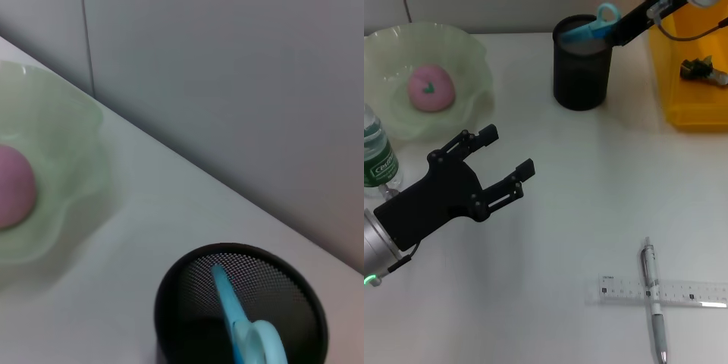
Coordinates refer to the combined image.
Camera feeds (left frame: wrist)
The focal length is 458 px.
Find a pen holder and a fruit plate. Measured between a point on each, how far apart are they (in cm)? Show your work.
Pen holder: pixel (298, 291), depth ≈ 24.0 cm
Fruit plate: pixel (70, 125), depth ≈ 39.6 cm
Gap across the image ≈ 17.7 cm
Depth gap = 39.6 - 24.0 = 15.6 cm
Straight-line distance = sqrt(gap across the image^2 + depth gap^2) = sqrt(17.7^2 + 15.6^2) = 23.6 cm
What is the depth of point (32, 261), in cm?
35.6
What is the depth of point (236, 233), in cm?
36.9
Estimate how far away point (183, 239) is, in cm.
36.6
